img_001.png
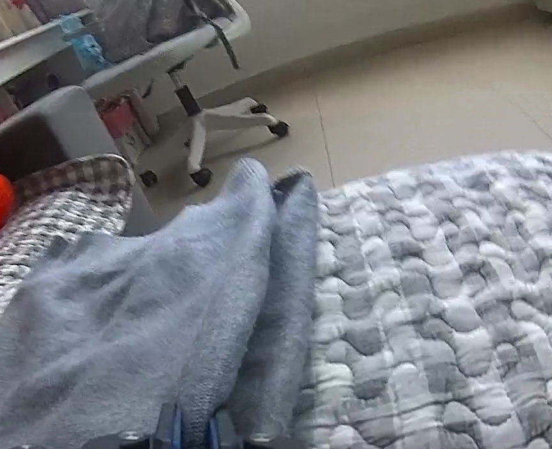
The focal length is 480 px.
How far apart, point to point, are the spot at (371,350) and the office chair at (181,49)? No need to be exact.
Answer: roughly 1.4m
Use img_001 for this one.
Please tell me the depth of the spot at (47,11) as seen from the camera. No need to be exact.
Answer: roughly 1.9m
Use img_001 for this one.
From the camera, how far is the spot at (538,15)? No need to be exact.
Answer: roughly 1.9m
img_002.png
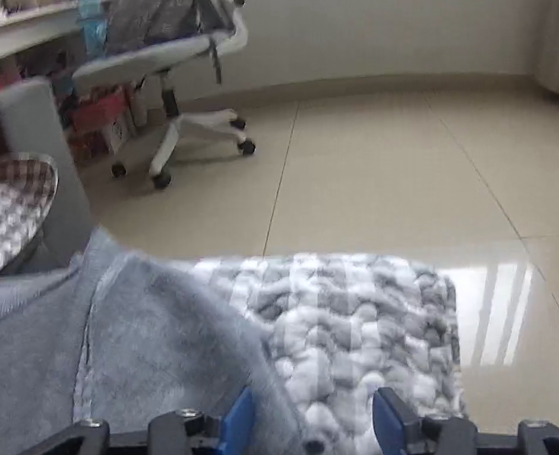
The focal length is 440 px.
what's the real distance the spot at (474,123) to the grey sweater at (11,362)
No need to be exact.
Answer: roughly 1.7m
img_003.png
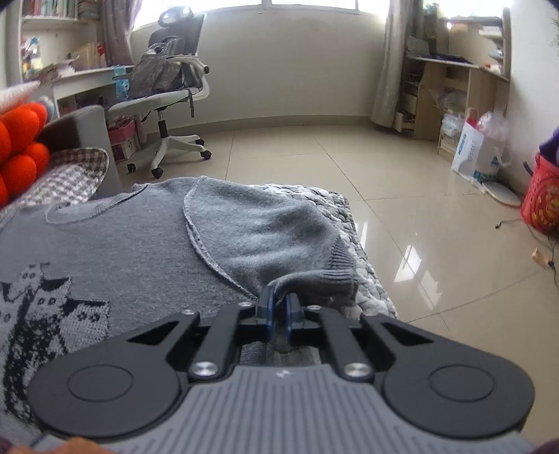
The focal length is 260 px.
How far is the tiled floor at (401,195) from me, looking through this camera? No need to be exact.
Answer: roughly 1.2m
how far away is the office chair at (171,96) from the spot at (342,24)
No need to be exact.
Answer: roughly 1.6m
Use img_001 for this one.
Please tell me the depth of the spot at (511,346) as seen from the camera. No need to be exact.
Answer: roughly 0.2m
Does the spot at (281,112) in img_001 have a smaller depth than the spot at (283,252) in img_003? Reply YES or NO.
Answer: NO
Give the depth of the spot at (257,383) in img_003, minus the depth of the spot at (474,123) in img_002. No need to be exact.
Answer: -1.5m
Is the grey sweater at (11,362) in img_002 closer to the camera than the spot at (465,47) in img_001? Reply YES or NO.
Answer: YES
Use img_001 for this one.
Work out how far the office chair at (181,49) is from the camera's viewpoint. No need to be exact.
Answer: roughly 1.4m
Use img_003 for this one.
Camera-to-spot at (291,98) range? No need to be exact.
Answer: roughly 2.0m
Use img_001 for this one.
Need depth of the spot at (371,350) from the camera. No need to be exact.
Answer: roughly 0.2m
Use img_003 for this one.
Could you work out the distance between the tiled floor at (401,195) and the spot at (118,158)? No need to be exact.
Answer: roughly 1.9m
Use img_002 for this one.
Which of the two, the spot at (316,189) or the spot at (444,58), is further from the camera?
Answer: the spot at (444,58)
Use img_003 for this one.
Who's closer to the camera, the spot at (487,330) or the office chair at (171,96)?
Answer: the spot at (487,330)
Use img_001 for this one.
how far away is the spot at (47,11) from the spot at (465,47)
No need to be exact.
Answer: roughly 1.9m
